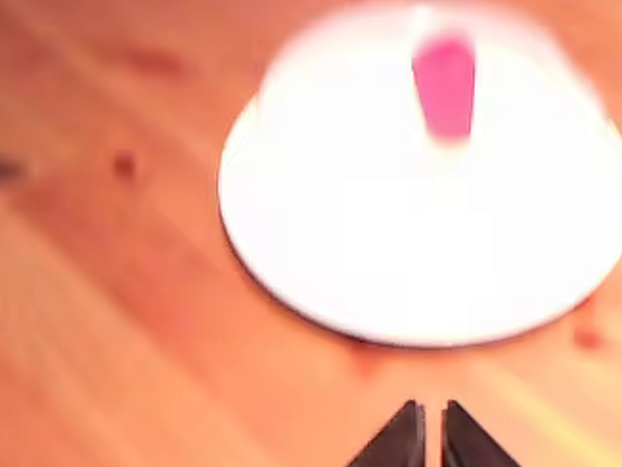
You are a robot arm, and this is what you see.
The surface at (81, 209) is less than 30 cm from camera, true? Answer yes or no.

no

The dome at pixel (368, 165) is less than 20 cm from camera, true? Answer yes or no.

no

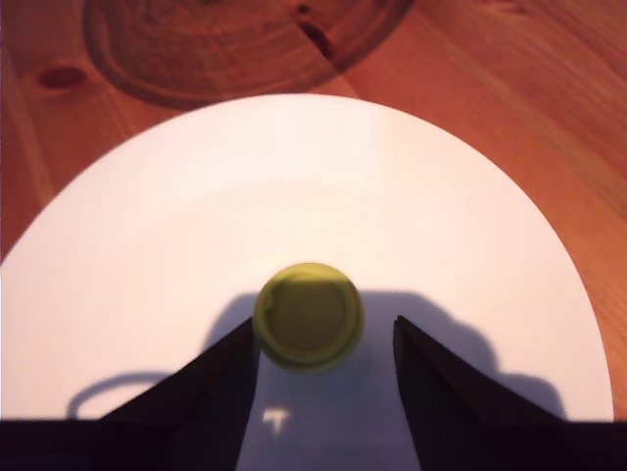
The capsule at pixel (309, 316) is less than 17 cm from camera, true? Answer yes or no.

yes

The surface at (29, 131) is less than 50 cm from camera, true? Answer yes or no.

yes

